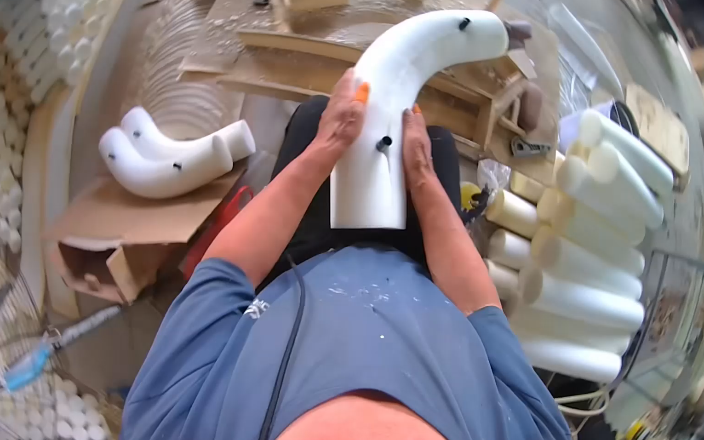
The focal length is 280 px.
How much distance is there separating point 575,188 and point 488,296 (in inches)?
25.63

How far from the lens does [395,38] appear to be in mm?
446

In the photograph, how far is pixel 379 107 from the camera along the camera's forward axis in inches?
17.05

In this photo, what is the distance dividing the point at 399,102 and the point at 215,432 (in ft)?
1.617

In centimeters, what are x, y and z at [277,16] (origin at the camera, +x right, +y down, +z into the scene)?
(-19.5, -56.0, 60.0)

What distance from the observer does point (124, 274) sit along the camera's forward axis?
1.942 ft

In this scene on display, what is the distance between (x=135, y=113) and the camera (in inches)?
32.85

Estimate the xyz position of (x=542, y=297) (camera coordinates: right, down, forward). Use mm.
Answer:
(630, 243, 748)

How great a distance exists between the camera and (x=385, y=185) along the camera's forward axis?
43.2cm

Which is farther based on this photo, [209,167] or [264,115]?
[264,115]

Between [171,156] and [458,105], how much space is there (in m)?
0.843

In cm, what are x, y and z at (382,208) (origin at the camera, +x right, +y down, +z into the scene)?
(4.8, -1.7, 43.3)

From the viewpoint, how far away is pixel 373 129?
43.0 centimetres

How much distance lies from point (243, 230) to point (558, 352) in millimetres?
1115

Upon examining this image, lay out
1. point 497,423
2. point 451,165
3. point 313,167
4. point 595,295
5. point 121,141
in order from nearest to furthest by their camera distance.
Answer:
1. point 497,423
2. point 313,167
3. point 451,165
4. point 595,295
5. point 121,141

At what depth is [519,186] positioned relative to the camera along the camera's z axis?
100.5cm

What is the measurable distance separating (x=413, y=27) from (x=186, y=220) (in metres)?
0.711

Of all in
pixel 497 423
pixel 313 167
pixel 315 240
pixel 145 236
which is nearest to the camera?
pixel 497 423

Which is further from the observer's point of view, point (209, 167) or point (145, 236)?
point (209, 167)

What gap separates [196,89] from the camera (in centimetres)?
95.9

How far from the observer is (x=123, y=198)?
761 millimetres

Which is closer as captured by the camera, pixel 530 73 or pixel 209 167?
pixel 530 73

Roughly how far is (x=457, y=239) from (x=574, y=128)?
1.280m
